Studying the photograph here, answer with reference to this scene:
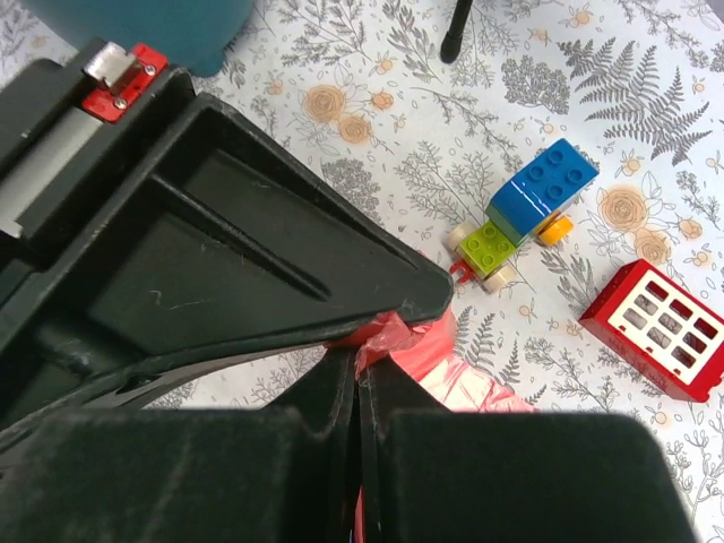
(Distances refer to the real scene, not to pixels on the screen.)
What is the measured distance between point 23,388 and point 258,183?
69mm

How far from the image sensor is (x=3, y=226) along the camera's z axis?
0.267ft

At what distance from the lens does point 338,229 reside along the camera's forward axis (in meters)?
0.117

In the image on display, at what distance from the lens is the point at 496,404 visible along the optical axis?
14.34 inches

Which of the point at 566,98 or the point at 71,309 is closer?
the point at 71,309

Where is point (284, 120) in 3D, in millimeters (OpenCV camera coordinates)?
(-75, -149, 425)

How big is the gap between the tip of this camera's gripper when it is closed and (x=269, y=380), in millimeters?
254

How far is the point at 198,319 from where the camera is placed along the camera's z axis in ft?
0.346

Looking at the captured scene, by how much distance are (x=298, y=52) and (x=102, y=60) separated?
1.284 ft

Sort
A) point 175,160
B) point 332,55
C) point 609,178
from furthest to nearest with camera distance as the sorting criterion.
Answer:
point 332,55
point 609,178
point 175,160

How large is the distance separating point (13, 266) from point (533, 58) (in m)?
0.455

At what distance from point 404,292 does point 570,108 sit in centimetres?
37.9

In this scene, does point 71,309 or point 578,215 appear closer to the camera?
point 71,309

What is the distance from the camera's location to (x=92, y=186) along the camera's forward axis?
0.296 feet

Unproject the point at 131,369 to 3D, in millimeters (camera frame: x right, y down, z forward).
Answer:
(-48, 19, 92)

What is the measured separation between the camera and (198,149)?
10.9cm

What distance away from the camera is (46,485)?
31 millimetres

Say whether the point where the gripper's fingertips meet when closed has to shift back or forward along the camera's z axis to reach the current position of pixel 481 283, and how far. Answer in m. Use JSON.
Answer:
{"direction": "forward", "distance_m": 0.234}

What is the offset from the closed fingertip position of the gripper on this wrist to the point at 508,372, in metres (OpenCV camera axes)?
(0.123, 0.061, 0.220)

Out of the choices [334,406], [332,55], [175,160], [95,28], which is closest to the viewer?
[334,406]

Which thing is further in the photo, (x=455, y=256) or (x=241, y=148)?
(x=455, y=256)

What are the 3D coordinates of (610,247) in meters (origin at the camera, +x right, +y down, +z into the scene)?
(0.215, -0.025, 0.382)

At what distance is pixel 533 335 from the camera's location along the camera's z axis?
373mm

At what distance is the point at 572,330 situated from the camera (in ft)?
1.219

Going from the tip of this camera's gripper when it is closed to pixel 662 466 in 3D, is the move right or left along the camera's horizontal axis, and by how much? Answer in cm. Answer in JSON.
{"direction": "right", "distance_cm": 2.3}

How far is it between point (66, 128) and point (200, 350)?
0.053 m

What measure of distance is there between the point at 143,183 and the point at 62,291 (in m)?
0.028
